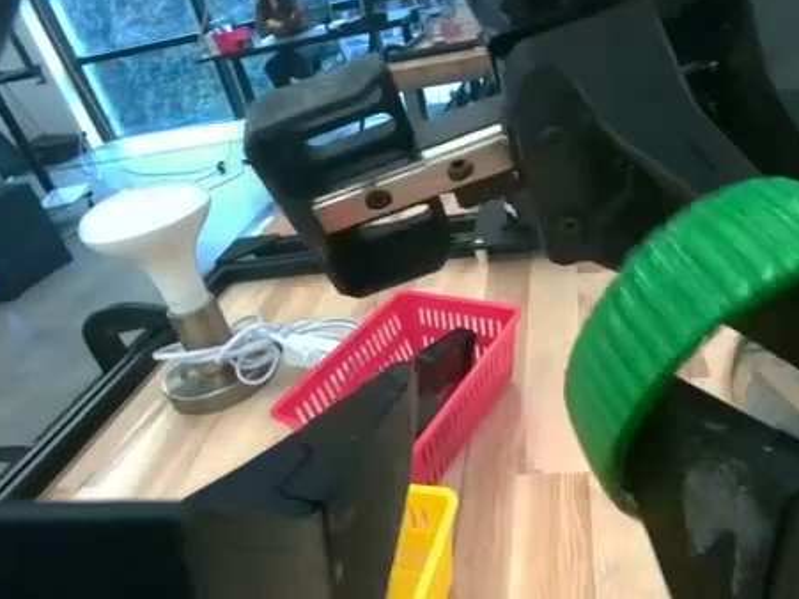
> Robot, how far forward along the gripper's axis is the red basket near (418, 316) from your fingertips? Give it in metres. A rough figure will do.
0.33
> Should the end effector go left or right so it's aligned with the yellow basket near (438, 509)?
left
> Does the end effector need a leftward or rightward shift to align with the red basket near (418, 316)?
left
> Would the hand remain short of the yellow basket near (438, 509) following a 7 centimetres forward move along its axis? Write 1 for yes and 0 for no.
1
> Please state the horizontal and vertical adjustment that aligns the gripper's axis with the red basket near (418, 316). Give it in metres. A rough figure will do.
left by 0.05; down by 0.13
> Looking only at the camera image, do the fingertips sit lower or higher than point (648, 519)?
higher
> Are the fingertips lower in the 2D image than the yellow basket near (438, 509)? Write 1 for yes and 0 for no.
0
